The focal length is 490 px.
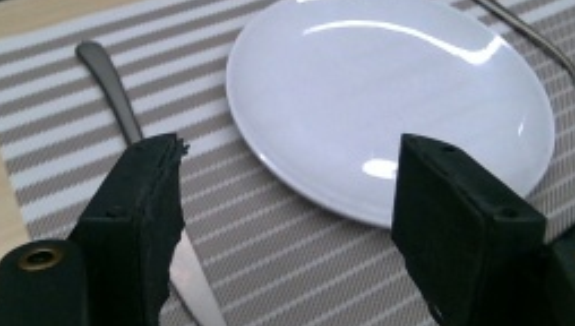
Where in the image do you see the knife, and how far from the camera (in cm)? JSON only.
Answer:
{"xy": [193, 288], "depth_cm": 23.6}

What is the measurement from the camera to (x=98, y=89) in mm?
305

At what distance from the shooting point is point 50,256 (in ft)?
0.23

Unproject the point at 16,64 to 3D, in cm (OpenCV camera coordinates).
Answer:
(-18.0, -6.5, 30.9)

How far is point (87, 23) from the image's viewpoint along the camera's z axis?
339mm

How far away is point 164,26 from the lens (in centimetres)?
34.5

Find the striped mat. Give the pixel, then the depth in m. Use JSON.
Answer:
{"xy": [299, 275], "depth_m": 0.249}

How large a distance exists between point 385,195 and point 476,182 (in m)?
0.19

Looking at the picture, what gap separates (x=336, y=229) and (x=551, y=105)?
182 mm

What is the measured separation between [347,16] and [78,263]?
321mm

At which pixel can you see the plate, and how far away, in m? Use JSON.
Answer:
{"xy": [385, 98], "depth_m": 0.318}

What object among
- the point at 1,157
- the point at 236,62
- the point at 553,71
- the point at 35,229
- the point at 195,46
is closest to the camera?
the point at 35,229

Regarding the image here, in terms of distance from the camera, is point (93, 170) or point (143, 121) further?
point (143, 121)

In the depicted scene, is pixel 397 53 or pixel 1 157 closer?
pixel 1 157

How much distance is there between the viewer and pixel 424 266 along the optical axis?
94mm

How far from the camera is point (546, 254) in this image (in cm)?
7.5

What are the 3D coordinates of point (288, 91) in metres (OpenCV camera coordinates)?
(0.000, -0.045, 0.312)

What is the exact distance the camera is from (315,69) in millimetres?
326

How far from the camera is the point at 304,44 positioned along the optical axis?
0.34 m

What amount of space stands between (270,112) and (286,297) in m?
0.11
